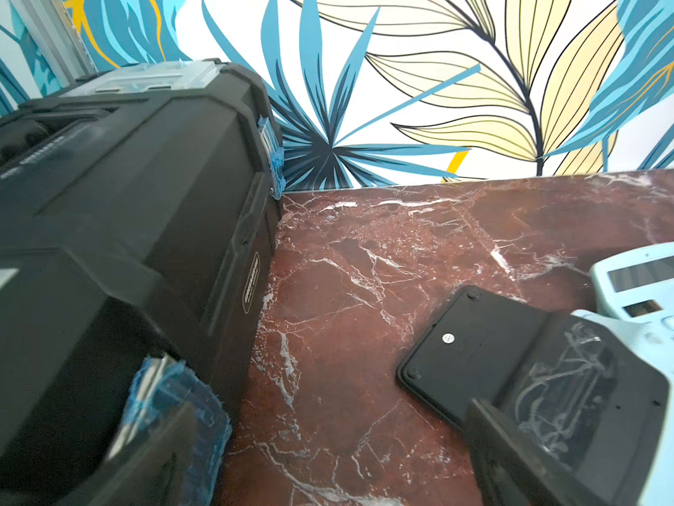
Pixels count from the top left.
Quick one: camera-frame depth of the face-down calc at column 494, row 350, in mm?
about 227 mm
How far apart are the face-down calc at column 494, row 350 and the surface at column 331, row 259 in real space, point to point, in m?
about 0.189 m
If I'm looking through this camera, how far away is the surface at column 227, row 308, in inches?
about 6.9 in
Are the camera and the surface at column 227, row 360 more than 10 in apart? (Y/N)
N
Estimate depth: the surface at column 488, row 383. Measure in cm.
about 20.9 cm
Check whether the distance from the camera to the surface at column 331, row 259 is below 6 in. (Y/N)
N
